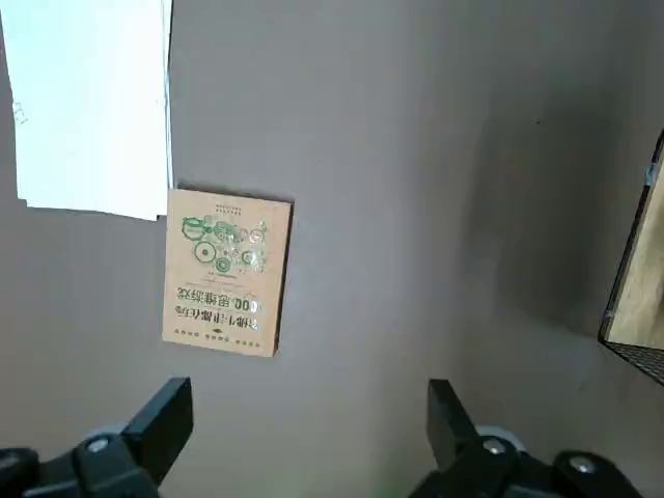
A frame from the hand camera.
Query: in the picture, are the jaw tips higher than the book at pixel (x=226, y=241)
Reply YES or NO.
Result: NO
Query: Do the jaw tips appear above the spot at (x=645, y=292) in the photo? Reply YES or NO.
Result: NO
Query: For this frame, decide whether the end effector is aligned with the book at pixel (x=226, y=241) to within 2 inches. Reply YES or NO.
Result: NO
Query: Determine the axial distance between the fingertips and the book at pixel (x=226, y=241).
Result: About 16.3 inches
